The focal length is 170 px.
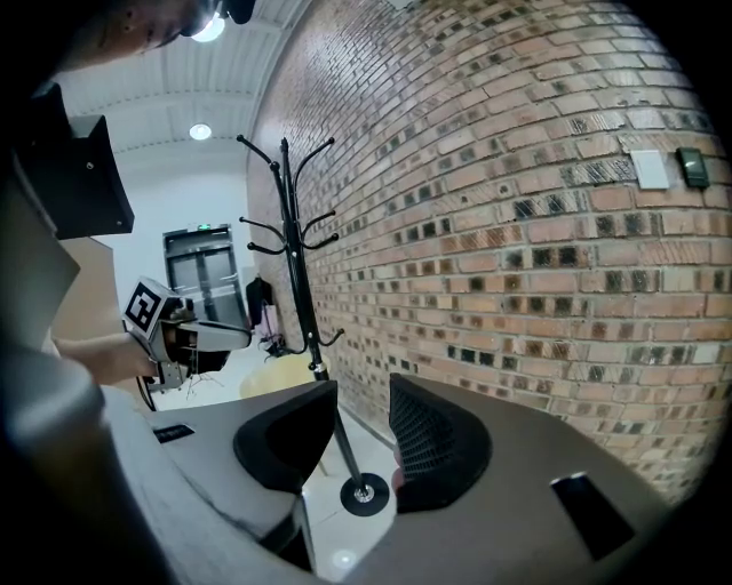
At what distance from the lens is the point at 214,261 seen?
3.616 m

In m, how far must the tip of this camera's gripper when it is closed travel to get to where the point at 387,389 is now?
0.980

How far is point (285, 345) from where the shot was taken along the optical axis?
10.189 ft

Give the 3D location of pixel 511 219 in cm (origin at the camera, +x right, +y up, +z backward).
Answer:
(39.1, 19.9, -35.2)

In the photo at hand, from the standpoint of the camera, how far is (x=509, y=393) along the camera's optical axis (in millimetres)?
427

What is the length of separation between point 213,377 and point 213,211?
4.008 meters

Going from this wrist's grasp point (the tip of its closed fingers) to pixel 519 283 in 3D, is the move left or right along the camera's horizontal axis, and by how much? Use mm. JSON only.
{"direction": "right", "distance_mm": 430}

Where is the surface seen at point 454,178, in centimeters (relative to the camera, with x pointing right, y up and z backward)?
(27.7, 35.8, -43.4)

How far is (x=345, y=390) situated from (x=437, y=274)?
1303mm

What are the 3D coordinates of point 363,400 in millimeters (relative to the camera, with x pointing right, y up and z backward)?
(-12, -819, -1203)

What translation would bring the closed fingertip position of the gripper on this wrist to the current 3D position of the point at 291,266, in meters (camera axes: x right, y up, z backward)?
(-0.219, 0.139, -0.392)

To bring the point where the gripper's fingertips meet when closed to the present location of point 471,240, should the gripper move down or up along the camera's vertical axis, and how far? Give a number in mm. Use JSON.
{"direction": "up", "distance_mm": 215}

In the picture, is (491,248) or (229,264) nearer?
(491,248)

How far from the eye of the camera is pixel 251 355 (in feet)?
10.683

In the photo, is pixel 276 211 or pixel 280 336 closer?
pixel 276 211

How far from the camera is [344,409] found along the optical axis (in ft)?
5.021

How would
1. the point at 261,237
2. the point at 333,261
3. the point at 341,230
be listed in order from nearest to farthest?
the point at 341,230
the point at 333,261
the point at 261,237

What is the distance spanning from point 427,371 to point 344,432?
44.4cm

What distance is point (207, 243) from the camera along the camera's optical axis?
3.427m

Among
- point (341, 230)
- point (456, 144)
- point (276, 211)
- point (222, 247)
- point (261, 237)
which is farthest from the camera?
point (222, 247)

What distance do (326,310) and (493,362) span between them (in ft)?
3.634

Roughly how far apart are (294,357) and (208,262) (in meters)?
4.378

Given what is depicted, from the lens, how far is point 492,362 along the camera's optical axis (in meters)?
0.467

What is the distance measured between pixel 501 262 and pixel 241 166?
6069mm

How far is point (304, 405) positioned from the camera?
0.229 feet

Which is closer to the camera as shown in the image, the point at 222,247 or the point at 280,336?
the point at 280,336

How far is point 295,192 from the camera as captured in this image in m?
0.478
